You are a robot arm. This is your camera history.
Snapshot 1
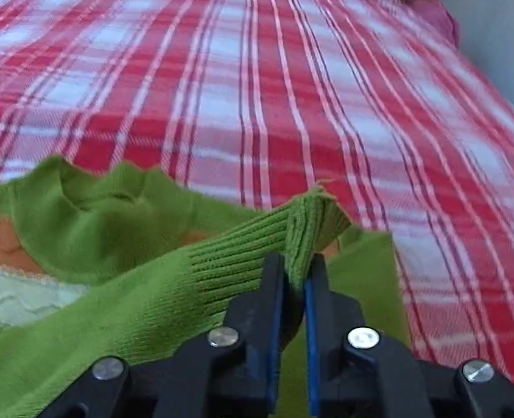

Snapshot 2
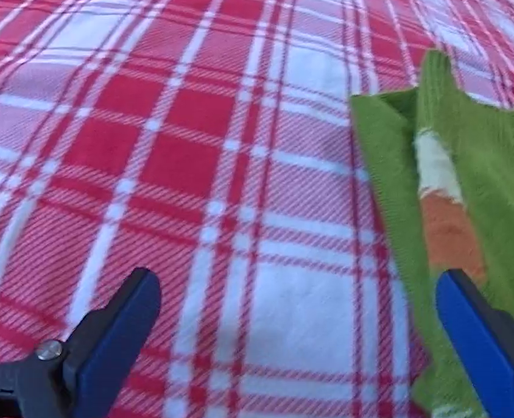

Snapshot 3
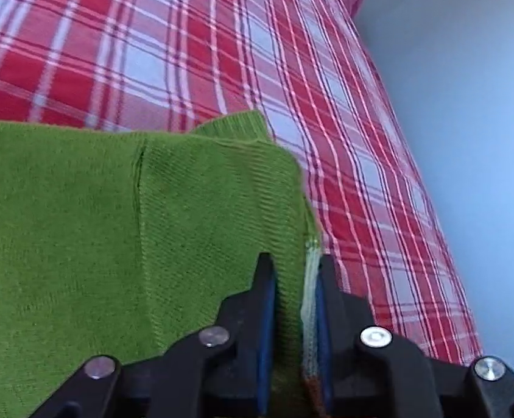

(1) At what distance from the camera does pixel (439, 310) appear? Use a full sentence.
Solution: The camera's distance to pixel (439, 310) comes out to 482 mm.
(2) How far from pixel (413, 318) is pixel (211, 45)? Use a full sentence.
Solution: The Euclidean distance from pixel (211, 45) to pixel (413, 318) measures 404 mm.
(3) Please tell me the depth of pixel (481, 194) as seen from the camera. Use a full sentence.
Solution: The range from the camera to pixel (481, 194) is 1307 mm.
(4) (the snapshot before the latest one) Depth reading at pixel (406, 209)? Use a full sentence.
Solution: In camera coordinates, pixel (406, 209) has a depth of 159 mm.
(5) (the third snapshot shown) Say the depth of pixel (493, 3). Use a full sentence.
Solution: In camera coordinates, pixel (493, 3) has a depth of 1294 mm.
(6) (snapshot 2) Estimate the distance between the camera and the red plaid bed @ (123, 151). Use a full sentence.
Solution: The depth of the red plaid bed @ (123, 151) is 167 mm.
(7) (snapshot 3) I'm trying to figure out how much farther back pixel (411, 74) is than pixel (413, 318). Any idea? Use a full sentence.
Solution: From the viewpoint, pixel (411, 74) is farther than pixel (413, 318) by approximately 1213 mm.
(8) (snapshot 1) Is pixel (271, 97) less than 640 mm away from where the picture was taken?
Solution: Yes.
